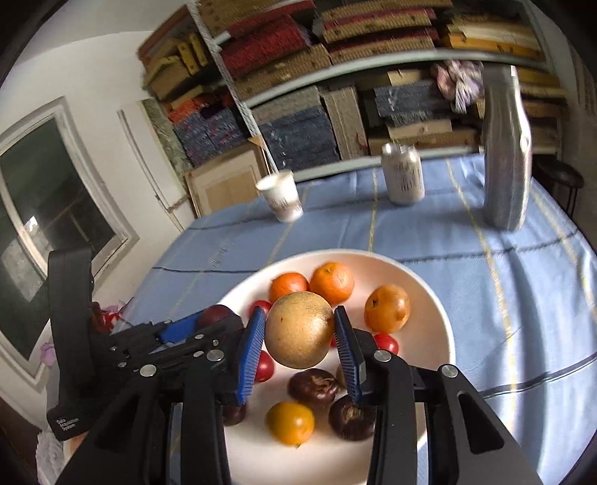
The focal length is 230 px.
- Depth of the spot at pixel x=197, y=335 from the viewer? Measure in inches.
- 5.8 in
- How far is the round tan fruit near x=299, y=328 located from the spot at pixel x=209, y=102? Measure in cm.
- 173.3 cm
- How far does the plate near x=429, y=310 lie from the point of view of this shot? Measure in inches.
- 6.7 in
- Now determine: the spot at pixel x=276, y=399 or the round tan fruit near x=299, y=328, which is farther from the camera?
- The spot at pixel x=276, y=399
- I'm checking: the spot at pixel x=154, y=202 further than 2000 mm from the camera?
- No
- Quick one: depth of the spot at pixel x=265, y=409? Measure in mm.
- 173 mm
